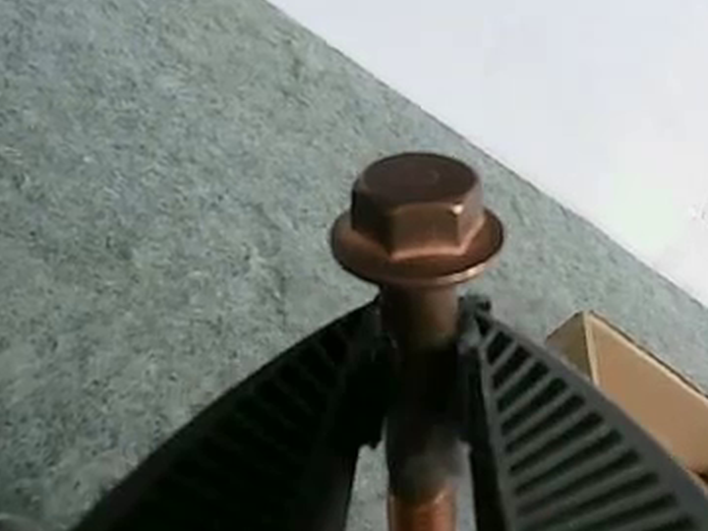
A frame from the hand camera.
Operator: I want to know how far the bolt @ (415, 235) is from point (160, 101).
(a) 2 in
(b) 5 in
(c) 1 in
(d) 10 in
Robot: d
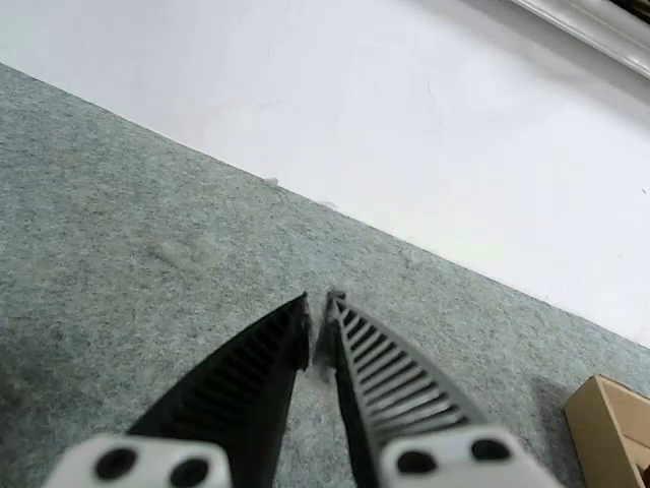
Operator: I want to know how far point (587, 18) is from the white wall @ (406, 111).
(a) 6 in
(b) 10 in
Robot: a
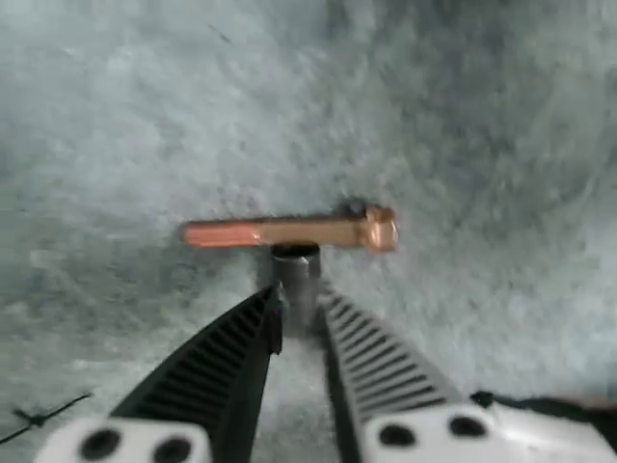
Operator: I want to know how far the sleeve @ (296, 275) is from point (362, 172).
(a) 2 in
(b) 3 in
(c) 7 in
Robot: a
